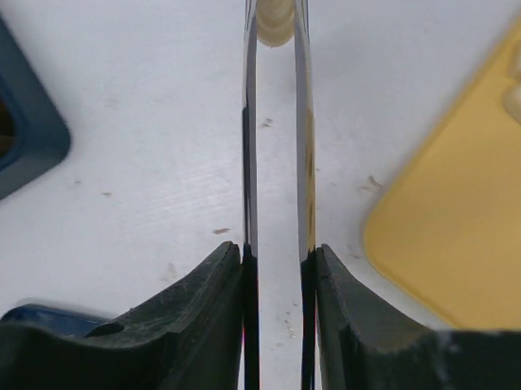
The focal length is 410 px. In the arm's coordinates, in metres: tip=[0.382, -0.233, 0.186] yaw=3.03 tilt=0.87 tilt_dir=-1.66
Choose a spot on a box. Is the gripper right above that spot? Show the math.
Box: pixel (34, 128)
Going straight down, the gripper lands at: (292, 221)
Gap right in the image ≈ -0.178 m
Gap up in the image ≈ 0.066 m
Image right, in the arm's axes = (cos(yaw), sin(yaw)) = (cos(3.03), sin(3.03)) = (-0.994, 0.111)
Image up, in the arm's axes = (-sin(yaw), cos(yaw)) = (-0.111, -0.994)
Move = gap right × image right + gap up × image up = -0.178 × (-0.994, 0.111) + 0.066 × (-0.111, -0.994) = (0.170, -0.085) m
Target = tip + move = (0.382, -0.233) + (0.170, -0.085) = (0.552, -0.318) m
Length of the move = √(0.170² + (-0.085)²) = 0.190 m
Lined up (within 0.02 m)? 0.190 ≥ 0.02, so no
